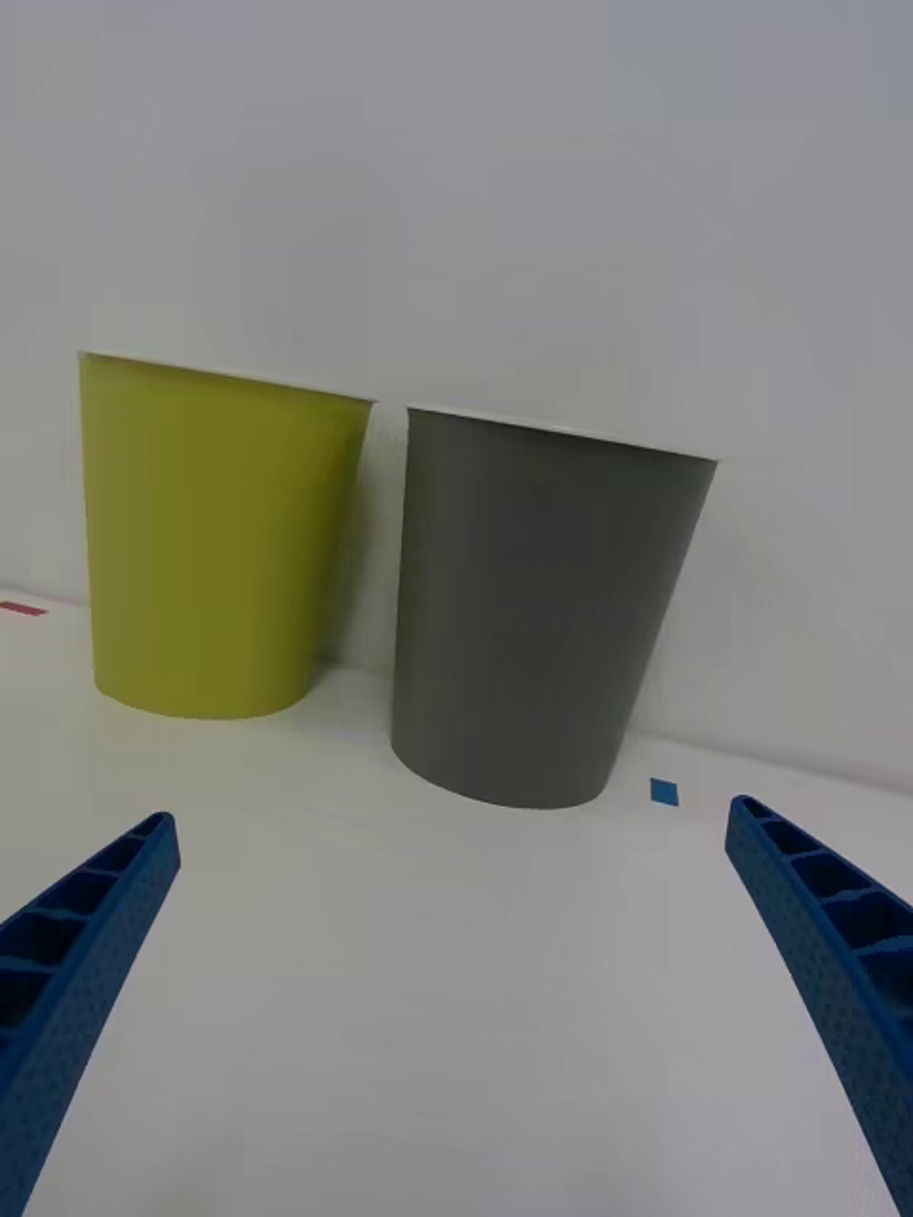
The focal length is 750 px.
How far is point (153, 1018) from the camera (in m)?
0.27
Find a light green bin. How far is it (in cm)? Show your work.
Pixel: (213, 542)
Opposite edges: (88, 527), (332, 567)
Size in pixels = √((332 - 88)² + (567 - 527)²) = 247 px
Actual size ≈ 16.3 cm
Distance from the camera = focal length · actual size / size in pixels = 750 · 16.3 / 247 = 49.5 cm
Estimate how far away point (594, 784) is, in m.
0.49
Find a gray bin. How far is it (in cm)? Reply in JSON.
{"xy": [531, 601], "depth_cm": 42.2}
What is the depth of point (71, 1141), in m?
0.22
